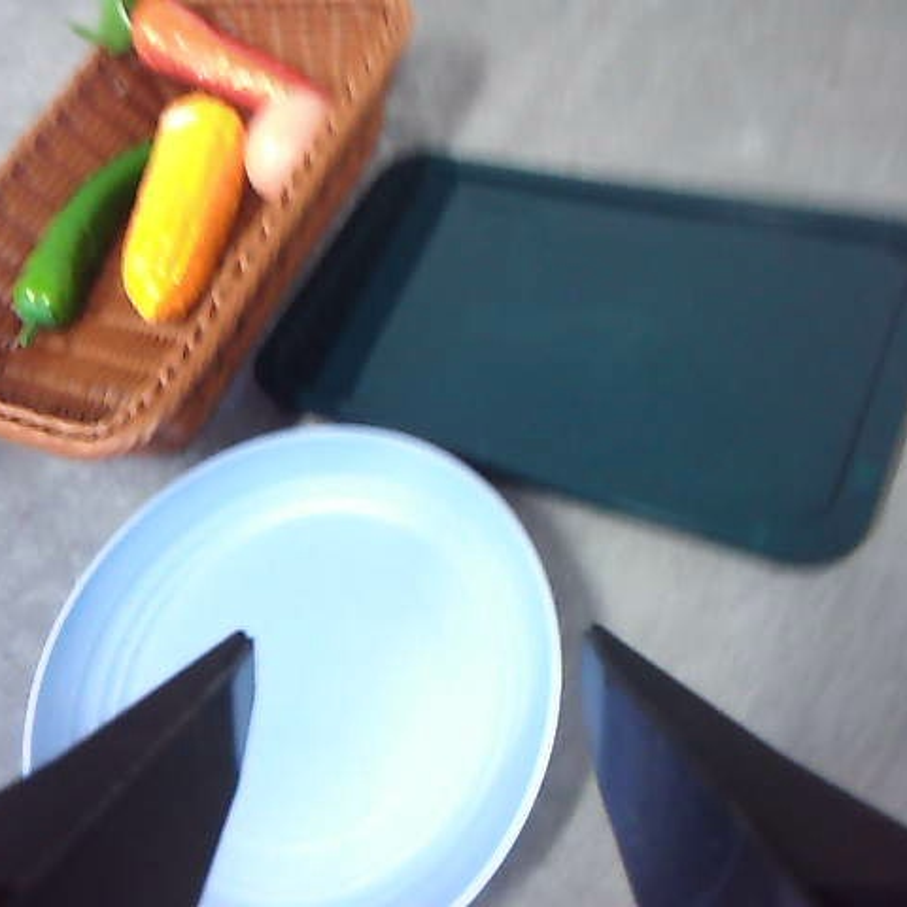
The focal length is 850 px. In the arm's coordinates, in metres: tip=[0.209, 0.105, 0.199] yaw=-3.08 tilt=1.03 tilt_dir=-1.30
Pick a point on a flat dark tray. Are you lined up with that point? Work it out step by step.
Flat dark tray: pixel (628, 341)
Where the gripper would land if lowered vertically: (605, 876)
Gap right in the image ≈ 0.035 m
Gap up in the image ≈ 0.198 m
Image right, in the arm's axes = (cos(yaw), sin(yaw)) = (cos(-3.08), sin(-3.08)) = (-0.998, -0.062)
Image up, in the arm's axes = (-sin(yaw), cos(yaw)) = (0.062, -0.998)
Move = gap right × image right + gap up × image up = 0.035 × (-0.998, -0.062) + 0.198 × (0.062, -0.998) = (-0.023, -0.200) m
New position = tip + move = (0.209, 0.105) + (-0.023, -0.200) = (0.186, -0.095) m
Distance to move = √((-0.023)² + (-0.200)²) = 0.201 m
Lined up (within 0.02 m)? 0.201 ≥ 0.02, so no
